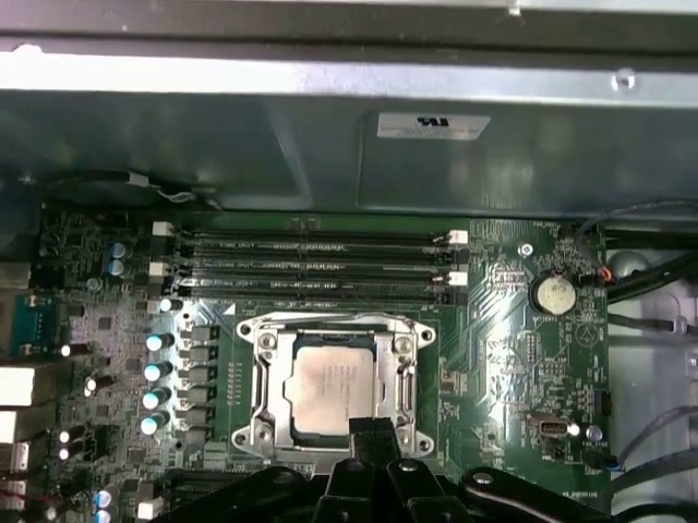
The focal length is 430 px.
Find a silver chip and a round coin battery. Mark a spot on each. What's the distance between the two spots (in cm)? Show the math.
Silver chip: pixel (331, 390), depth ~ 21.5 cm
Round coin battery: pixel (553, 292), depth ~ 22.2 cm
Difference in the image plane ~ 12.4 cm
Depth difference = 22.2 - 21.5 = 0.7 cm
Straight-line distance = sqrt(difference in the image plane**2 + depth difference**2) = sqrt(12.4**2 + 0.7**2) = 12.4 cm
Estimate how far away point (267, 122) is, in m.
0.124
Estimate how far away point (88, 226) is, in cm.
23.1
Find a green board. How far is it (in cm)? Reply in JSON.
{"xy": [513, 361], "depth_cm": 22.5}
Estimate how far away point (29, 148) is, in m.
0.151
